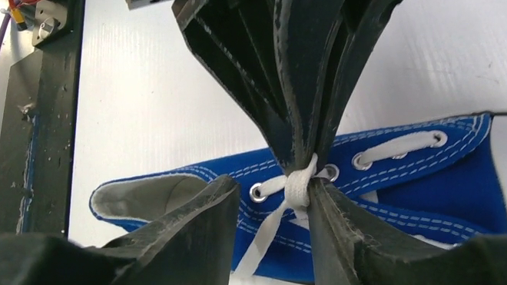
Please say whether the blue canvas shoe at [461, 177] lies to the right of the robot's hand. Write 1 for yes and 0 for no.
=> 1
